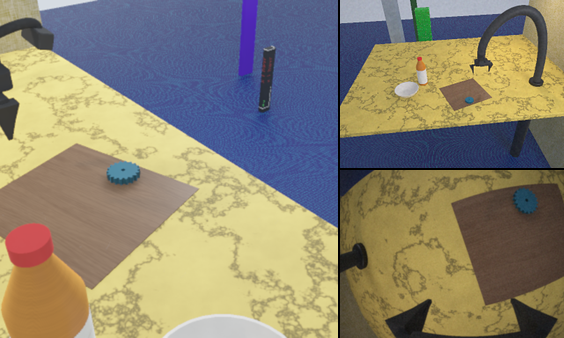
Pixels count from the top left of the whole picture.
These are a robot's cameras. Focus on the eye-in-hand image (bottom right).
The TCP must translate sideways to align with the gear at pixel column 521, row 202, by 9.5 centimetres right.
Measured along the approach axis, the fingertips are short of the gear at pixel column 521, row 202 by 8.1 centimetres.
